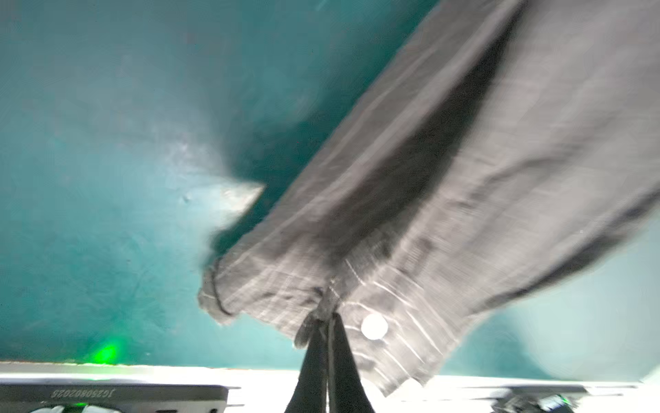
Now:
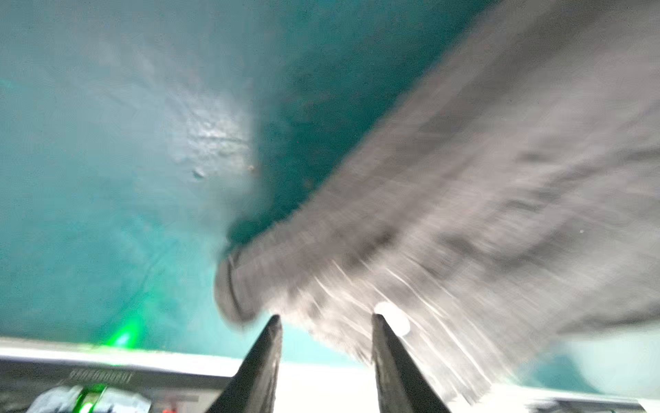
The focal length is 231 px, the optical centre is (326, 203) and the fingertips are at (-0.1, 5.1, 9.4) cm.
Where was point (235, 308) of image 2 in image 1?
[214, 306]
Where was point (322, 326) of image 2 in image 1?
[293, 323]
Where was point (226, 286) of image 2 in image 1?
[207, 288]
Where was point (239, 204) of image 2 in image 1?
[218, 220]
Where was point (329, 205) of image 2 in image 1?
[282, 216]
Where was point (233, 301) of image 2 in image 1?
[213, 300]
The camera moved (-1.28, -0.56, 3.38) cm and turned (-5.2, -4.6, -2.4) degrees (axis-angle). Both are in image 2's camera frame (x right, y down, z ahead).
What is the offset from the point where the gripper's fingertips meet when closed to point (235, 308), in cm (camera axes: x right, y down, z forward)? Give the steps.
In image 1: (214, 306)
Lens distortion: small
Corrected for the turn = (214, 306) rotated by (5.2, 4.6, 2.4) degrees = (236, 275)
Disparity in y = 275 - 308 = -33 px
Pixels from centre = 275 - 203 = 72 px
Depth = (focal length * move down - pixels from centre * move ahead) / disparity = (231 * (-0.56) - 72 * 3.38) / (-33) = (-129.36 - 243.36) / (-33) = -372.72 / (-33) = 11.3 cm
Right of the camera: about -4.5 cm
Down from the camera: about 4.8 cm
Offset = (right, down, depth) - fingertips = (-4.5, 4.8, 11.3) - (-0.1, 5.1, 9.4) = (-4.4, -0.3, 1.9) cm
Between the fingers? no
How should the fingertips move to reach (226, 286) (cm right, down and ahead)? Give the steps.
In image 1: (207, 288)
Lens distortion: small
Corrected for the turn = (207, 288) rotated by (5.2, 4.6, 2.4) degrees = (230, 258)
Disparity in y = 258 - 286 = -28 px
Pixels from centre = 258 - 203 = 55 px
Depth = (focal length * move down - pixels from centre * move ahead) / disparity = (231 * (-0.56) - 55 * 3.38) / (-28) = (-129.36 - 185.9) / (-28) = -315.26 / (-28) = 11.3 cm
Right of the camera: about -4.9 cm
Down from the camera: about 3.8 cm
Offset = (right, down, depth) - fingertips = (-4.9, 3.8, 11.3) - (-0.1, 5.1, 9.4) = (-4.8, -1.3, 1.9) cm
Between the fingers? no
